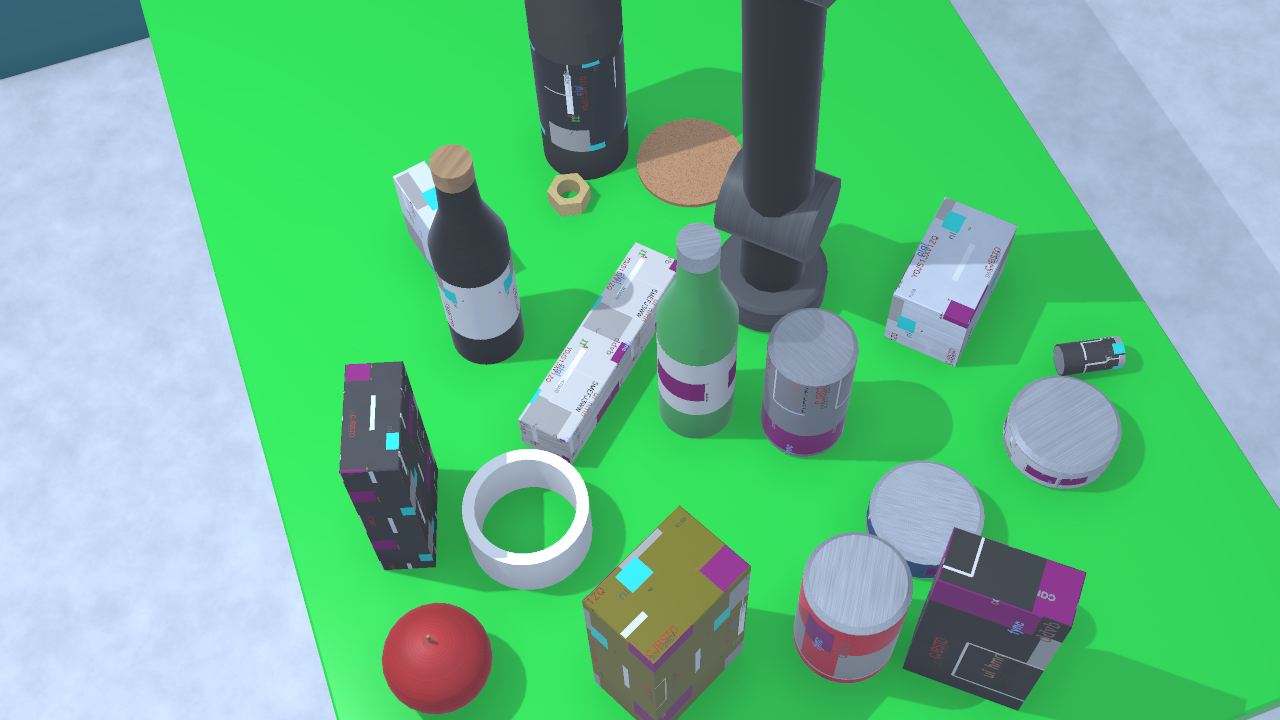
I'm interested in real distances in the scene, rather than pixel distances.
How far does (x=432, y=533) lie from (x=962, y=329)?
43.6 cm

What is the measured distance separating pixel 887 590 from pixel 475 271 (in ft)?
1.234

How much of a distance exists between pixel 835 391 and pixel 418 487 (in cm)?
30.8

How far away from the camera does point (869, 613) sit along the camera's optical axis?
98.9 cm

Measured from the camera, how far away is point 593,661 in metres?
1.040

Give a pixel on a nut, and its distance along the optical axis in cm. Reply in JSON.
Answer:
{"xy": [566, 186], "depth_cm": 129.9}

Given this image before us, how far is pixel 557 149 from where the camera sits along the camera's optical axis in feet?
4.216

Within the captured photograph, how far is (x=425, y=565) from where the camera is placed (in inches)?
44.34

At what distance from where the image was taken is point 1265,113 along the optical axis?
230.6 centimetres

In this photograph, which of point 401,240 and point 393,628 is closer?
point 393,628

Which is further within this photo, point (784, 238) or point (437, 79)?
point (437, 79)

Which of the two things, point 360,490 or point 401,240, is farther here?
point 401,240

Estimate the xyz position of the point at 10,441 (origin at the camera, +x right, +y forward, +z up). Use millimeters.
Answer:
(-875, 2073, -113)

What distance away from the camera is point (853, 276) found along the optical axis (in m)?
1.253

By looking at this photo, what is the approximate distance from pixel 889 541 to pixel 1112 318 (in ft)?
0.969

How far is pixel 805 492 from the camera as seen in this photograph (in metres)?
1.155

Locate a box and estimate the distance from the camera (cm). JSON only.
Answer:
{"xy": [598, 356], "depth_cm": 117.3}

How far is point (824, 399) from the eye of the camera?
108.6 cm

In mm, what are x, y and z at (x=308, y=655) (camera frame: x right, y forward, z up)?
(-424, 1907, -378)
